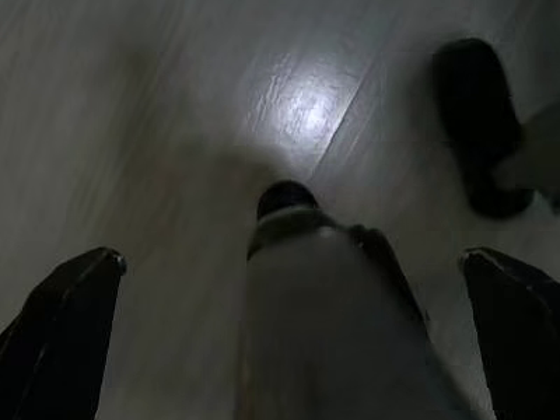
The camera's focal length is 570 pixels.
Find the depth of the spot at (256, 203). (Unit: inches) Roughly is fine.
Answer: Maybe 24 in.
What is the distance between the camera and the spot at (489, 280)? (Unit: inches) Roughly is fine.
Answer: I'd estimate 4 in.
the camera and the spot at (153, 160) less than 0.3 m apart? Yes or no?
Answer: No.
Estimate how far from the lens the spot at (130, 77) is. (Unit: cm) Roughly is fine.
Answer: Estimated at 59 cm.
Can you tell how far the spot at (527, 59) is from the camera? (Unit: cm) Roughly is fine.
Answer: I'd estimate 58 cm.
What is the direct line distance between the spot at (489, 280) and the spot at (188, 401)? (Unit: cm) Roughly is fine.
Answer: That's roughly 62 cm.
